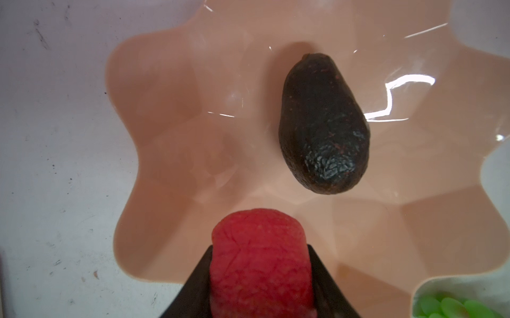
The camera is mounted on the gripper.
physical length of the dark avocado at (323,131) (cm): 9
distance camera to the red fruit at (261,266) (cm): 7
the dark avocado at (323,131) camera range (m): 0.12
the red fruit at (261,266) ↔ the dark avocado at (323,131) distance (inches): 3
